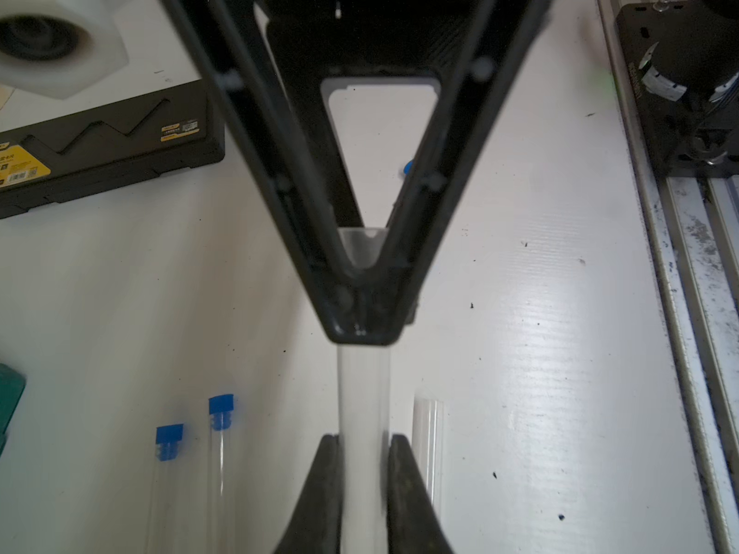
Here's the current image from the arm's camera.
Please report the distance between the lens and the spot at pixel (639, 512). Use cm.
Approx. 18.2cm

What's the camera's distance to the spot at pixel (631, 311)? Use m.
Approx. 0.223m

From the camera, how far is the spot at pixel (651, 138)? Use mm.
Approx. 263mm

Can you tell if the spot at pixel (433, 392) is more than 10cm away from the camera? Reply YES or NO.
YES

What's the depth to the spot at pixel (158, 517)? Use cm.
Approx. 20.0cm

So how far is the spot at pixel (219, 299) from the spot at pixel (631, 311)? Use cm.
Approx. 31.1cm

